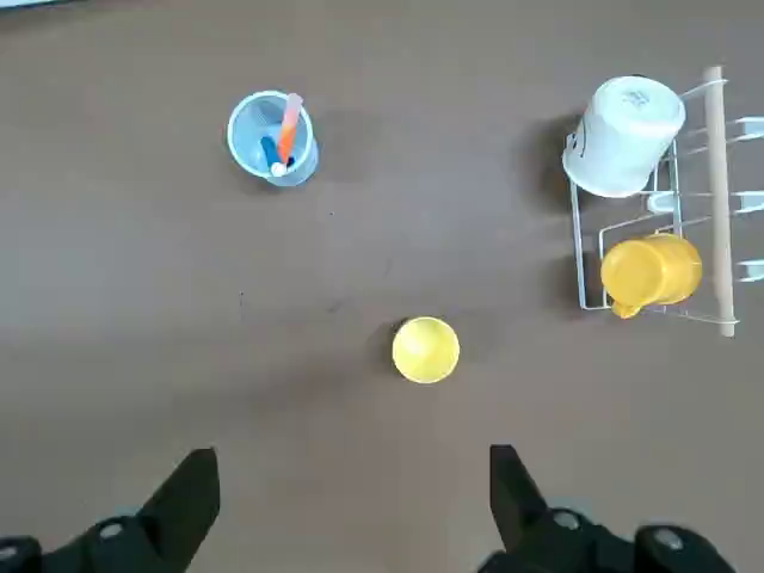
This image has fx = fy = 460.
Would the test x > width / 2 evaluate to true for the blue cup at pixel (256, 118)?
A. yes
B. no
B
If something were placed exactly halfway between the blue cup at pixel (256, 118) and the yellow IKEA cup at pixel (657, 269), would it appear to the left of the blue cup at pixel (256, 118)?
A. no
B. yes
A
